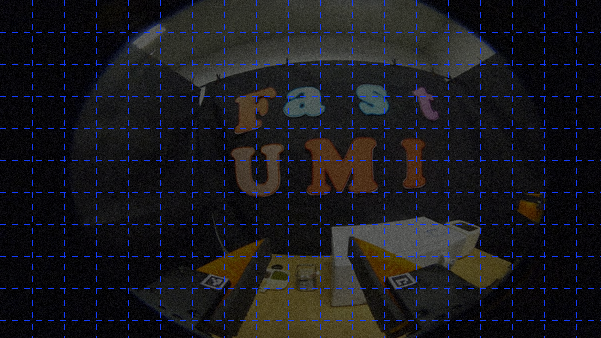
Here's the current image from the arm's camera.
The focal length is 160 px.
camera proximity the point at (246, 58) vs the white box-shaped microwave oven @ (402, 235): white box-shaped microwave oven @ (402, 235)
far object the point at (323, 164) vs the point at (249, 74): point at (249, 74)
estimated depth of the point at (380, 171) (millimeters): 781
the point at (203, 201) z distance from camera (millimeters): 836
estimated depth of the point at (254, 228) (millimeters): 866
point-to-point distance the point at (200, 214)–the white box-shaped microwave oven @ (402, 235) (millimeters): 1001
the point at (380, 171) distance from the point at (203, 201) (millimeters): 1044
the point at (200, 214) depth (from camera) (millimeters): 786
